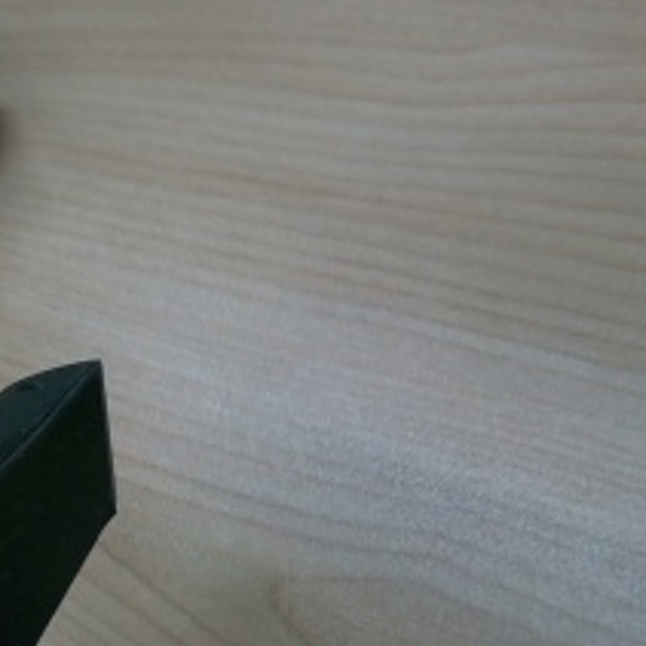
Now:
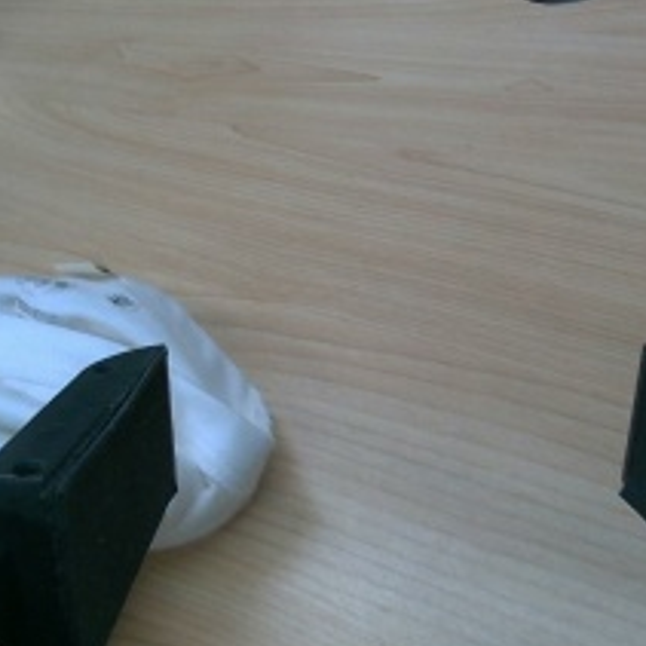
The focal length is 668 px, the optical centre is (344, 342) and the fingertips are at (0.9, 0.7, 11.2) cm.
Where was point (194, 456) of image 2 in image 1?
out of view
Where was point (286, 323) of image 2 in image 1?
[51, 29]
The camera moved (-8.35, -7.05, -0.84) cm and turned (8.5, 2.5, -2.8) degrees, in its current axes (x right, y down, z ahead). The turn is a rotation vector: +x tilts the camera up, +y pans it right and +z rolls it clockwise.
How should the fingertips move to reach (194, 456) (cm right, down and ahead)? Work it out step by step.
In image 1: out of view, so can't triangulate
Depth by eye: about 16.9 cm
Right of the camera = (x - centre x) * depth / focal length = (194 - 344) * 16.9 / 668 = -3.8 cm
Down from the camera = (y - centre y) * depth / focal length = (456 - 342) * 16.9 / 668 = 2.9 cm
From the fingertips = (right, down, depth) - fingertips = (-3.8, 2.9, 16.9) - (0.9, 0.7, 11.2) = (-4.7, 2.2, 5.7) cm
If I closed now, would that point be between the fingertips? no
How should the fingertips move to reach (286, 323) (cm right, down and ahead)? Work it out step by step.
In image 1: (51, 29)
Lens distortion: small
Without the rotation = (51, 29) rotated by (-8.5, -2.5, 2.8) degrees = (46, 124)
Shift in x = 46 - 286 = -240 px
Pixels from centre = 46 - 344 = -298 px
Depth = (focal length * move right - pixels from centre * move ahead) / shift = (668 * (-8.35) - (-298) * (-0.84)) / (-240) = (-5577.8 - 250.32) / (-240) = -5828.12 / (-240) = 24.3 cm
Right of the camera = (x - centre x) * depth / focal length = (286 - 344) * 24.3 / 668 = -2.1 cm
Down from the camera = (y - centre y) * depth / focal length = (323 - 342) * 24.3 / 668 = -0.7 cm
From the fingertips = (right, down, depth) - fingertips = (-2.1, -0.7, 24.3) - (0.9, 0.7, 11.2) = (-3.0, -1.4, 13.1) cm
If I closed now, would that point be between the fingertips? no
